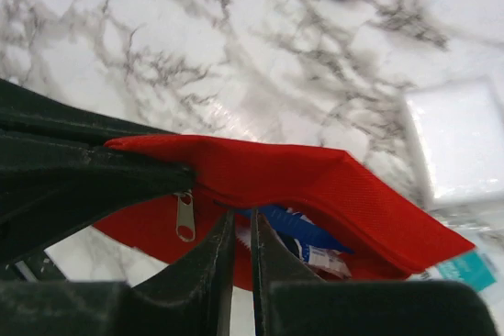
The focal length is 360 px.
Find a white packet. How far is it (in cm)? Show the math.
Location: (461, 140)
Edge pixels: (453, 82), (490, 231)
Size in pixels = sqrt((490 - 453)**2 + (231 - 82)**2) = 154 px
Physical size ~ 11.9 cm
Depth = focal length * physical size / size in pixels = 360 * 11.9 / 154 = 27.8 cm
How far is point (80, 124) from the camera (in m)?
0.11
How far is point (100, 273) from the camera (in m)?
0.32
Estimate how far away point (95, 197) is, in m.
0.12
